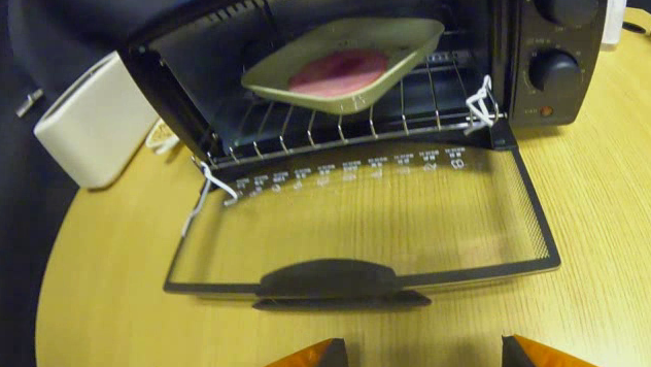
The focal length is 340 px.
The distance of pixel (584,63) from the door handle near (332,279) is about 238 millimeters.
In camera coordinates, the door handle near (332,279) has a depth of 171 millimeters.
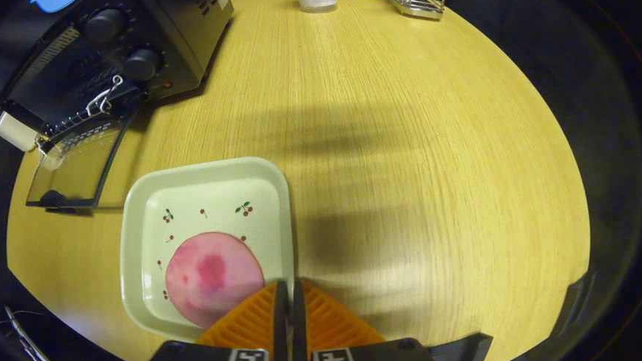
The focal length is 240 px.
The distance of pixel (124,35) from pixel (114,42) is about 15 millimeters.
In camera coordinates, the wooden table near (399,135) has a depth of 190 millimeters.
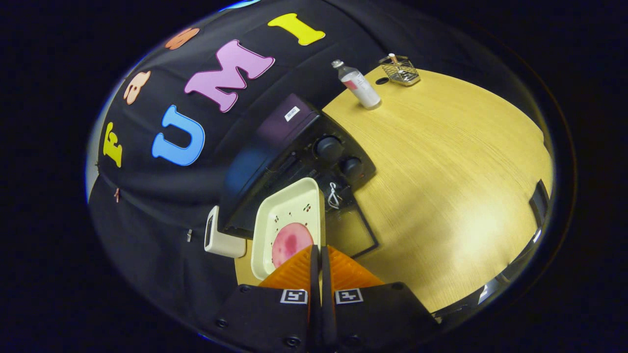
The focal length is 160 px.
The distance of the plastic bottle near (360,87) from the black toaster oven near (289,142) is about 312 millimeters.
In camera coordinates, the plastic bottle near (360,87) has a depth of 351 millimeters.
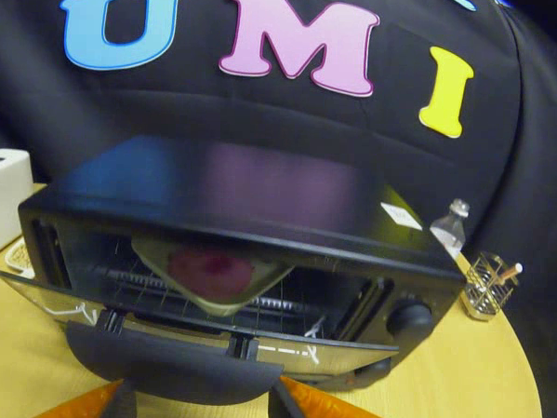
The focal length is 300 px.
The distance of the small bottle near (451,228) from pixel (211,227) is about 427 millimeters.
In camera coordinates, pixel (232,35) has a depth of 625 millimeters.
